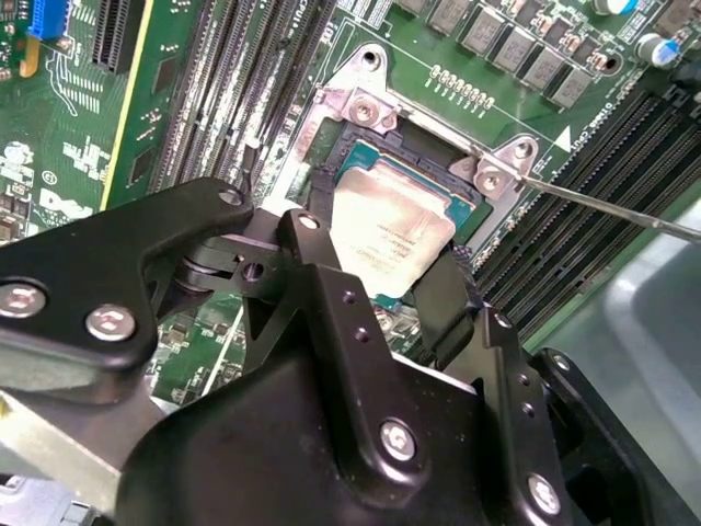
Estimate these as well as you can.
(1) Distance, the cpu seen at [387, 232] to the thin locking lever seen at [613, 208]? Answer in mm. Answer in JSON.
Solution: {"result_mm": 65}
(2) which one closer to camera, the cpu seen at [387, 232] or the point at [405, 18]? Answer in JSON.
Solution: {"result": "point at [405, 18]"}
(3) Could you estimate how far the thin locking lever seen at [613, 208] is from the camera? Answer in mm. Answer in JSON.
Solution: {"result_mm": 104}
